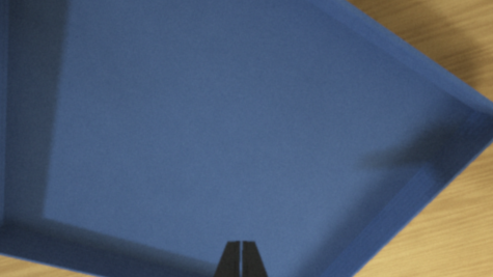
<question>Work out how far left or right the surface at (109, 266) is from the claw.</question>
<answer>0.105m left</answer>
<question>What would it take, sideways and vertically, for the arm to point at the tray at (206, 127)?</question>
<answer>0.023m left, 0.043m up</answer>
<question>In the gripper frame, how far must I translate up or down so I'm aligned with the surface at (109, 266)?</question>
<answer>0.065m down</answer>
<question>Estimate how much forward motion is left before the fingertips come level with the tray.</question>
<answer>0.059m</answer>
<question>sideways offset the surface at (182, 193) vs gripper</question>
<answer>0.044m left</answer>
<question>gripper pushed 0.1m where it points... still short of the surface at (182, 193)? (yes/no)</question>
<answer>No</answer>
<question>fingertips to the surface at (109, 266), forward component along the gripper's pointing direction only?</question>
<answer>0.036m</answer>
